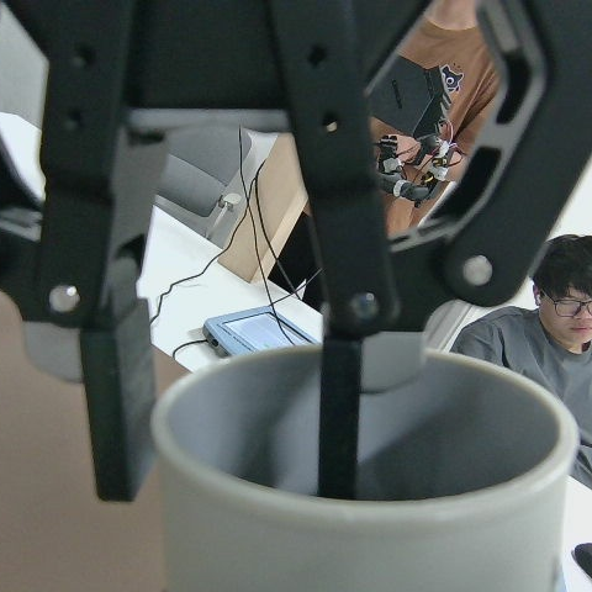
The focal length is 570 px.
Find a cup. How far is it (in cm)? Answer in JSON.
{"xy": [465, 450], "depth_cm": 14.0}
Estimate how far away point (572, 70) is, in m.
0.081
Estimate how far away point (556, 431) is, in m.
0.113
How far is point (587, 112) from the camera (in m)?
0.082
